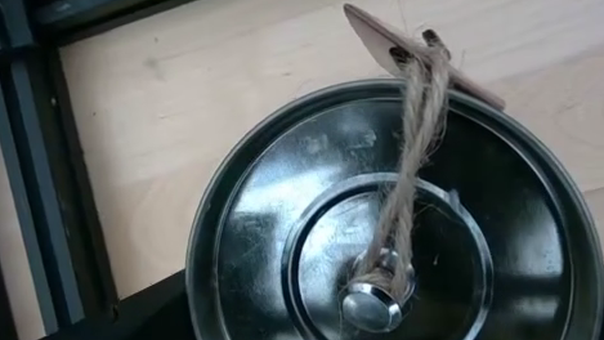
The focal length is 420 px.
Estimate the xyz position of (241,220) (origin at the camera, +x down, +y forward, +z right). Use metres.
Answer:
(0.010, 0.083, -0.012)

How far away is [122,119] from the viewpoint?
0.180 meters

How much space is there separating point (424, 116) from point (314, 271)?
37 mm

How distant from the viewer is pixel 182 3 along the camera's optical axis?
0.566ft

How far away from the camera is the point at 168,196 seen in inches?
6.86

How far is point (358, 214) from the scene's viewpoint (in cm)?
8.0

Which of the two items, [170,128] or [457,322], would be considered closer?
[457,322]

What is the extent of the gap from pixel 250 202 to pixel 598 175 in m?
0.124

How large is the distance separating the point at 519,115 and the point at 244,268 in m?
0.113

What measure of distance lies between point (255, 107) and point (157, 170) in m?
0.048

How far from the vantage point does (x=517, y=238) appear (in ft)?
0.245

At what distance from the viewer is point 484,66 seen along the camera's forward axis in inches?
5.74

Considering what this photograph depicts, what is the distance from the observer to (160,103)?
176mm

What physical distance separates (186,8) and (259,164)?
0.116 meters

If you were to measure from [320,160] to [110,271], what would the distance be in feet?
0.421

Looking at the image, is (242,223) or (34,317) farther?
(34,317)

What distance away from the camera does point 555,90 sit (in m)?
0.140

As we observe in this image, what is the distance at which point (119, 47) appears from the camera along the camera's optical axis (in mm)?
180

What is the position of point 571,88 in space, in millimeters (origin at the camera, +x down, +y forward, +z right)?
(-29, 138, 94)

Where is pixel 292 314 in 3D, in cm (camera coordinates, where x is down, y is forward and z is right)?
(2.9, 8.2, -0.2)
